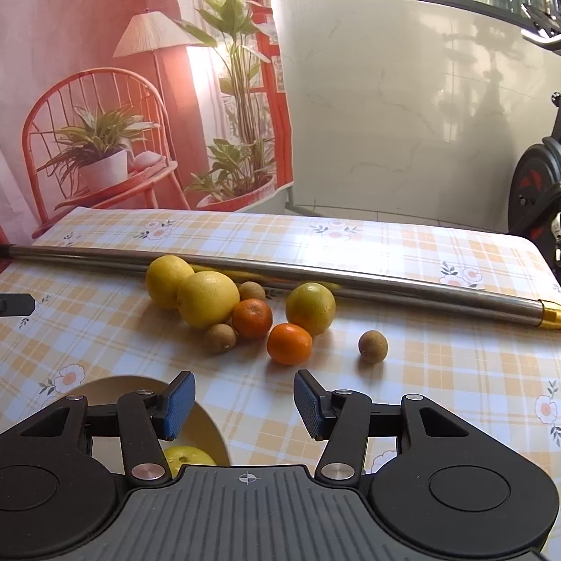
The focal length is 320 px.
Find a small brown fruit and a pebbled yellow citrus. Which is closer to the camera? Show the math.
Small brown fruit: at (372, 343), depth ≈ 25.2 cm
Pebbled yellow citrus: at (206, 297), depth ≈ 29.0 cm
Comparison: 25.2 < 29.0
Closer: small brown fruit
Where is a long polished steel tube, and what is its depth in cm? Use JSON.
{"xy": [456, 300], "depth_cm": 26.9}
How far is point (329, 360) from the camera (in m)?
0.28
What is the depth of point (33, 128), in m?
0.56
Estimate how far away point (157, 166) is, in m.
0.84
